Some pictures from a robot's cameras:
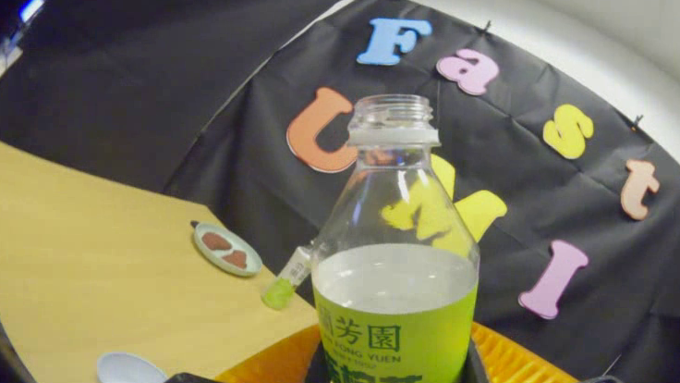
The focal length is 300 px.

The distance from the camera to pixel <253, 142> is 1021 millimeters.
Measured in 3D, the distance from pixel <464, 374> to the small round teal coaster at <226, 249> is 731 millimeters.
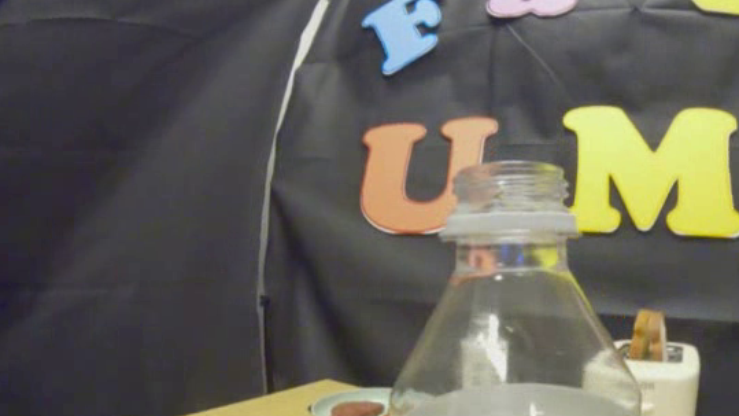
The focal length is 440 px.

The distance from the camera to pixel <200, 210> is 1095 millimeters.
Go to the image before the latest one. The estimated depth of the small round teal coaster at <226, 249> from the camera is 732 millimeters.
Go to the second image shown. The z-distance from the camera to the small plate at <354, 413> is 605 millimeters.
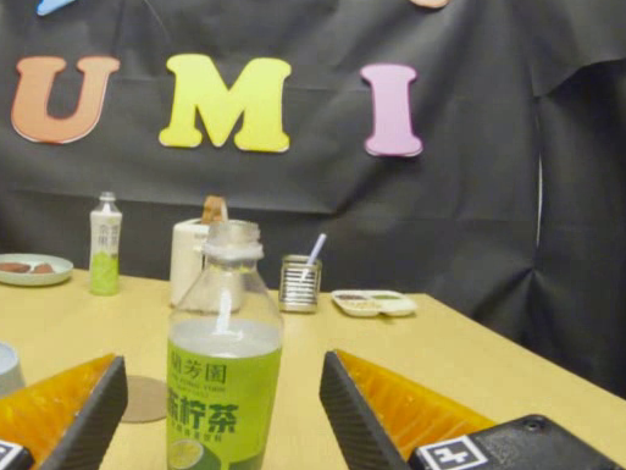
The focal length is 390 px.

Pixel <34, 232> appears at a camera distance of 830 millimeters.
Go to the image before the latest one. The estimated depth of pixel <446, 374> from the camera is 88 millimeters.
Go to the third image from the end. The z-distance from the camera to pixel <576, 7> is 947 millimeters.
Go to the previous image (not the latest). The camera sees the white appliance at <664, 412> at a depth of 308 millimeters.
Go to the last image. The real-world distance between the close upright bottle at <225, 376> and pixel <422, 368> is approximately 341 millimeters.
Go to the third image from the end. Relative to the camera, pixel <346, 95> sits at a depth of 1030 millimeters.
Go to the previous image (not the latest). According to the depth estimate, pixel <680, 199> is 593 millimeters from the camera.
